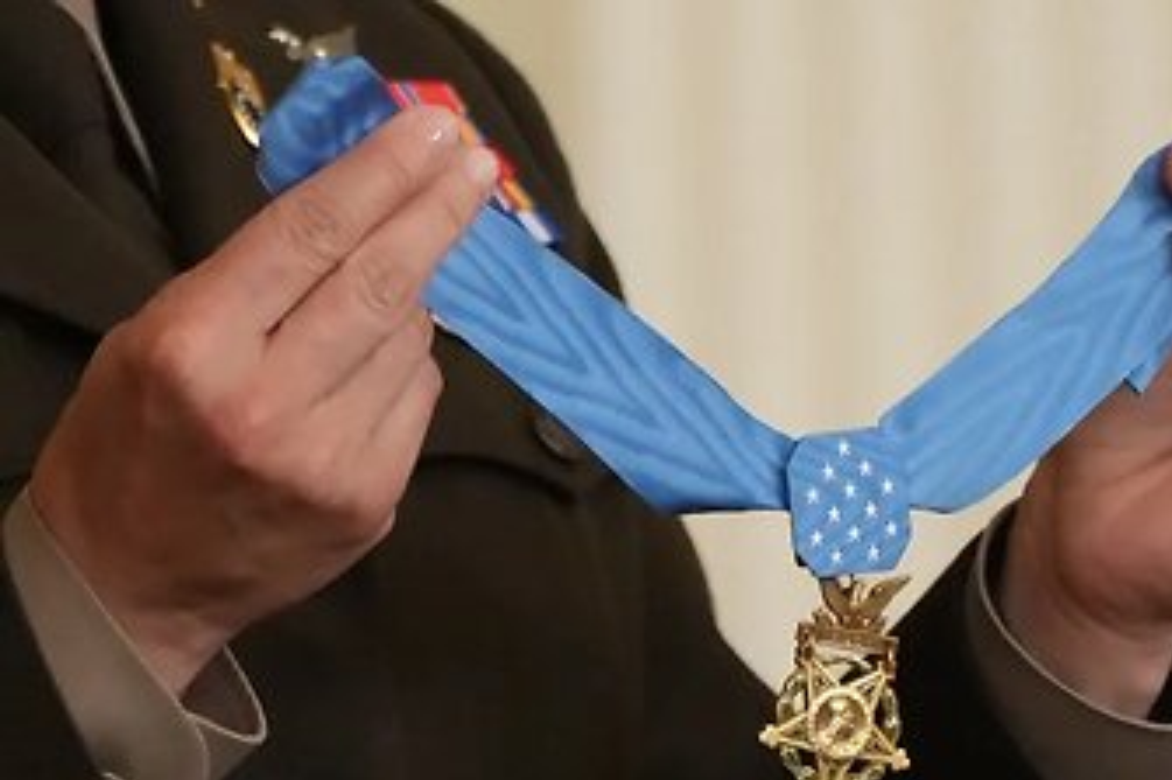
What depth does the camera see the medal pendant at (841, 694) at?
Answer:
About 107.4 centimeters from the camera.
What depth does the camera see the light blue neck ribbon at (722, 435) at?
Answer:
About 109.5 centimeters from the camera.
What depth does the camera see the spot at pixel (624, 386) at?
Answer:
About 109.0 centimeters from the camera.
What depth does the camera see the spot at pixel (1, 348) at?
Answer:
About 114.2 centimeters from the camera.
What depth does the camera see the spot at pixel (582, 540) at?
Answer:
About 132.2 centimeters from the camera.
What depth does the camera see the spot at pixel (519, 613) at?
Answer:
About 127.4 centimeters from the camera.
